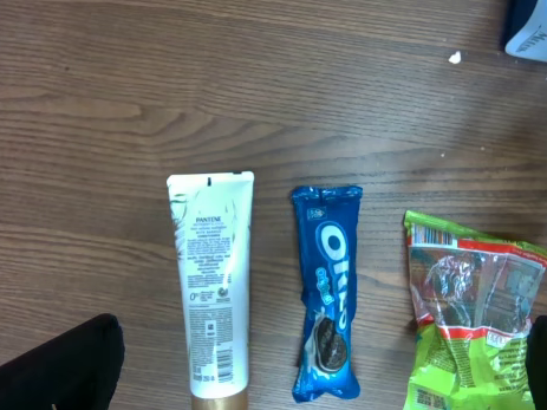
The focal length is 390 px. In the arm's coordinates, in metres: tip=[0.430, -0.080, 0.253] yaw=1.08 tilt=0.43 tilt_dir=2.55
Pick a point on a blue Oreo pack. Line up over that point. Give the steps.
Blue Oreo pack: at (326, 207)
Going straight down, the gripper lands at: (304, 233)
Gap right in the picture ≈ 0.018 m
Gap up in the picture ≈ 0.023 m
Picture right, in the arm's axes = (cos(yaw), sin(yaw)) = (cos(1.08), sin(1.08)) = (0.471, 0.882)
Picture up, in the arm's axes = (-sin(yaw), cos(yaw)) = (-0.882, 0.471)
Move = gap right * picture right + gap up * picture up = 0.018 * (0.471, 0.882) + 0.023 * (-0.882, 0.471) = (-0.012, 0.027) m
New position = tip + move = (0.430, -0.080) + (-0.012, 0.027) = (0.418, -0.053) m
Distance to move = sqrt((-0.012)^2 + 0.027^2) = 0.030 m
Lined up to begin with (within 0.02 m)? 0.030 >= 0.02, so no
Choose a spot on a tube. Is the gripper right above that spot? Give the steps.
Tube: at (212, 196)
Going straight down, the gripper lands at: (304, 233)
Gap right in the picture ≈ -0.082 m
Gap up in the picture ≈ 0.031 m
Picture right, in the arm's axes = (cos(yaw), sin(yaw)) = (cos(1.08), sin(1.08)) = (0.471, 0.882)
Picture up, in the arm's axes = (-sin(yaw), cos(yaw)) = (-0.882, 0.471)
Move = gap right * picture right + gap up * picture up = -0.082 * (0.471, 0.882) + 0.031 * (-0.882, 0.471) = (-0.066, -0.058) m
New position = tip + move = (0.430, -0.080) + (-0.066, -0.058) = (0.364, -0.138) m
Distance to move = sqrt((-0.066)^2 + (-0.058)^2) = 0.088 m
Lined up (within 0.02 m)? 0.088 >= 0.02, so no
